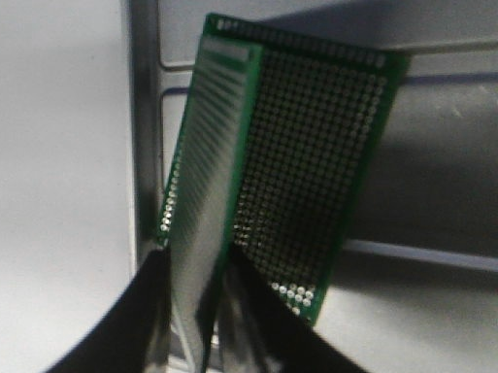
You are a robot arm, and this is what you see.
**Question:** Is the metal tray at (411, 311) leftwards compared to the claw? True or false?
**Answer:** False

